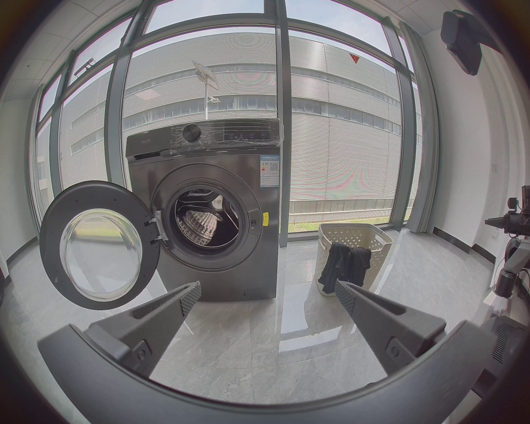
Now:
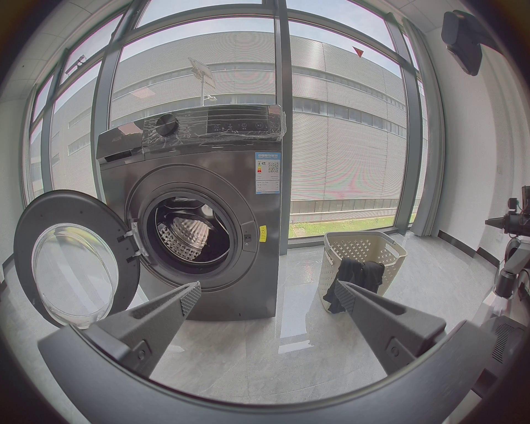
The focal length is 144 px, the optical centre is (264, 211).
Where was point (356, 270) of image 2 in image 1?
[344, 253]
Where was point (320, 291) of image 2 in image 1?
[316, 276]
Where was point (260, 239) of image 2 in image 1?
[263, 224]
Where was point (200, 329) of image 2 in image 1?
[209, 310]
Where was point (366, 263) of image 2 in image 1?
[354, 248]
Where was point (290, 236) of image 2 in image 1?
[289, 231]
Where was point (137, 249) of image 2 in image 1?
[159, 234]
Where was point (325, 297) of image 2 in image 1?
[319, 280]
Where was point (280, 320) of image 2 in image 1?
[281, 303]
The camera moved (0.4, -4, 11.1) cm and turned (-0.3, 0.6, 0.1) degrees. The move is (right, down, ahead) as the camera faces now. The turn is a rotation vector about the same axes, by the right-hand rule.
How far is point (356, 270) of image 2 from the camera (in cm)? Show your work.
Match in image 1: (344, 253)
Lens distortion: too large to triangulate
Depth ~ 44.6 cm
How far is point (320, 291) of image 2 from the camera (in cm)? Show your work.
Match in image 1: (316, 276)
Lens distortion: too large to triangulate
Depth ~ 69.5 cm
